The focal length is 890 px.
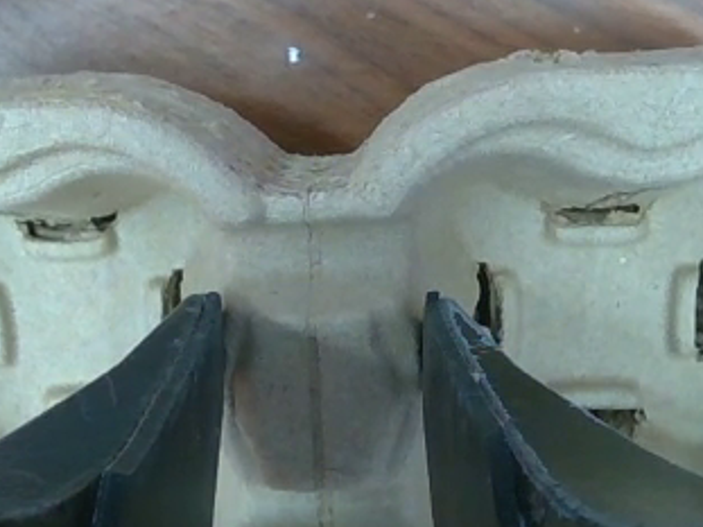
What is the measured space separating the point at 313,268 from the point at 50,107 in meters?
0.048

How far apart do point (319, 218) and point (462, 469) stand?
53 mm

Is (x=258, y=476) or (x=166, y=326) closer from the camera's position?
(x=166, y=326)

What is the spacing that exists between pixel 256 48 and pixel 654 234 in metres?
0.097

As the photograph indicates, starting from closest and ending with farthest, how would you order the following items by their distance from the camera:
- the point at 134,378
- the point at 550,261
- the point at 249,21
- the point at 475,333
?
the point at 134,378, the point at 475,333, the point at 550,261, the point at 249,21

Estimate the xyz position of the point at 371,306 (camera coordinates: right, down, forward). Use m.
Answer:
(0.003, 0.007, 0.145)

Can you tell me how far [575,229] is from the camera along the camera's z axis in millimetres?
178

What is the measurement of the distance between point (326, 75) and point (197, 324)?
95 mm

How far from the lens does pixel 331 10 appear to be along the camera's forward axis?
0.200 m

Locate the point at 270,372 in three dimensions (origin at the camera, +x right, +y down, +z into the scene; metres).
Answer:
(-0.013, 0.018, 0.148)

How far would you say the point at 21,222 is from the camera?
0.595 ft

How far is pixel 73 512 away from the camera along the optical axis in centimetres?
6.2

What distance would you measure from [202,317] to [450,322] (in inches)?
1.42

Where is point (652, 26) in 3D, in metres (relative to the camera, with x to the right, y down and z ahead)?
(0.068, -0.053, 0.198)

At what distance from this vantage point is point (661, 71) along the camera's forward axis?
13.5cm

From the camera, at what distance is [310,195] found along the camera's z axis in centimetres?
13.8

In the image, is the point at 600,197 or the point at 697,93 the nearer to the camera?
the point at 697,93

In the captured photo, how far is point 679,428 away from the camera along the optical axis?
0.611 feet

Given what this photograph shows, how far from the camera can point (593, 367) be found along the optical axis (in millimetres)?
187

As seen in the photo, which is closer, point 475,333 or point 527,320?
point 475,333

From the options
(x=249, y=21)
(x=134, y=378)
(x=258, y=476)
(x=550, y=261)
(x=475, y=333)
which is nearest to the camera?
(x=134, y=378)

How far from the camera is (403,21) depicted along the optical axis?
0.657 feet

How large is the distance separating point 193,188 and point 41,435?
59 mm
